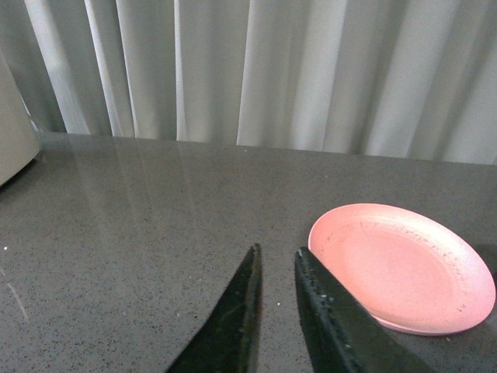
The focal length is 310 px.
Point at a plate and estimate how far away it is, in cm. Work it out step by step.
Position in the image: (422, 281)
Endpoints: (345, 205), (468, 328)
Span in pixels = √((468 − 345)² + (328 − 205)²) = 174 px
Real span ≈ 22.1 cm
Distance from the camera = focal length × real span / span in pixels = 310 × 22.1 / 174 = 39.4 cm
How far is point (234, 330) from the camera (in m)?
0.064
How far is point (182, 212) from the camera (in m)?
0.523
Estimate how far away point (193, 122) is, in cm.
74.3
